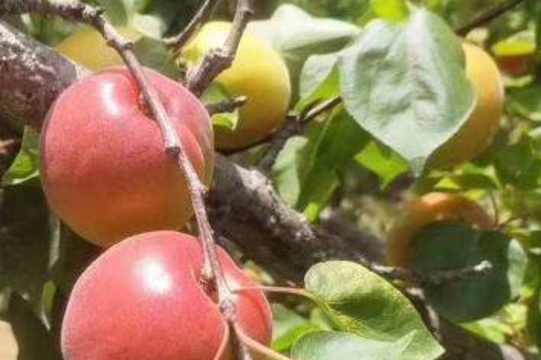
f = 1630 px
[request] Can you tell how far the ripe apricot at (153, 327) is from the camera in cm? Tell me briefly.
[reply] About 38.1 cm.
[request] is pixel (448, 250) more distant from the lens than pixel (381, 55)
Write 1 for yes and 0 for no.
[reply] 1
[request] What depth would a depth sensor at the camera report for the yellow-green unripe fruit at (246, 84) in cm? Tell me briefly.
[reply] About 57.1 cm from the camera.
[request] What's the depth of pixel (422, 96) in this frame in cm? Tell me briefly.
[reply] It's 50.8 cm away.
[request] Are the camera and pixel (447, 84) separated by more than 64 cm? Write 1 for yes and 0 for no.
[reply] 0
